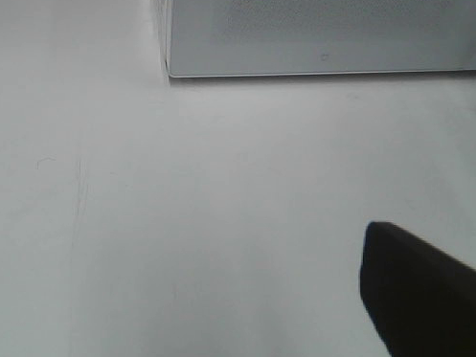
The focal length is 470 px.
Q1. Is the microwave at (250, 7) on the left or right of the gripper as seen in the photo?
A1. right

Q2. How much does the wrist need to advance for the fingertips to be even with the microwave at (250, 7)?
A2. 378mm

